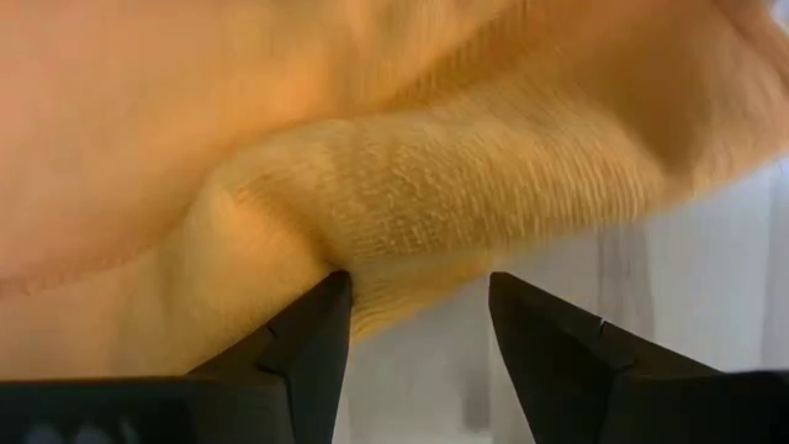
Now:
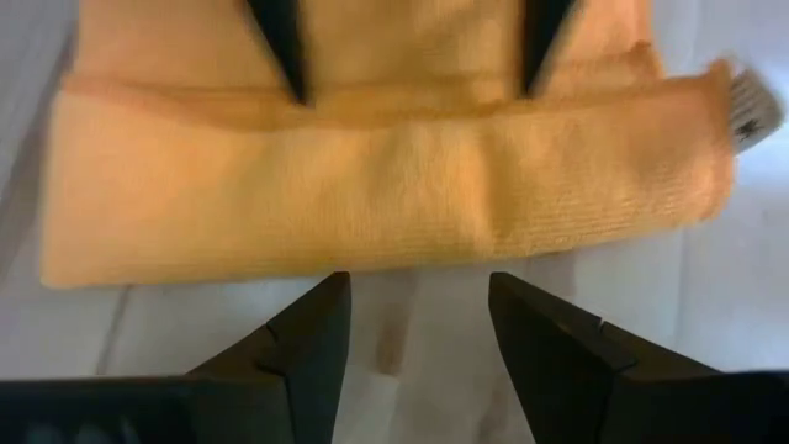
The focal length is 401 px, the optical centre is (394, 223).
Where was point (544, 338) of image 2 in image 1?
on the gripper
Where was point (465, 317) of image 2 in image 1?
hidden
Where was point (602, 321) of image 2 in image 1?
on the gripper
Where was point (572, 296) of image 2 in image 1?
[644, 301]
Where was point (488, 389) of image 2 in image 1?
hidden
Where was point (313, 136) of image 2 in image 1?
moved
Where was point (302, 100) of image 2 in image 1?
moved
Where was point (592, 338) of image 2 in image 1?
on the gripper
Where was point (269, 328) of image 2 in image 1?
on the gripper
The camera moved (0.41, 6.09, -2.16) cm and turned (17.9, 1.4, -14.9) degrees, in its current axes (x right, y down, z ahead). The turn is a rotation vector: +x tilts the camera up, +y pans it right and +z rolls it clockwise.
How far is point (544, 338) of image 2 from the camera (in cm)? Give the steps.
Match in image 1: it moves with the camera, so can't triangulate
Depth ≈ 7.9 cm
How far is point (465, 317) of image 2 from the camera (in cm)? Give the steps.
Match in image 1: hidden, so can't triangulate
Depth ≈ 13.6 cm
